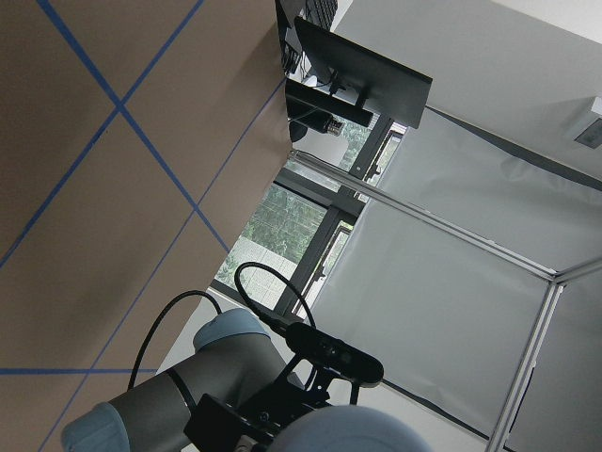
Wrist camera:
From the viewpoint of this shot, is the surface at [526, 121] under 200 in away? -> yes
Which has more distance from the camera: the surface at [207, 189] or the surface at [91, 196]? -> the surface at [207, 189]
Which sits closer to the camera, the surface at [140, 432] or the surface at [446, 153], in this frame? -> the surface at [140, 432]
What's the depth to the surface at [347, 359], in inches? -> approx. 15.1 in
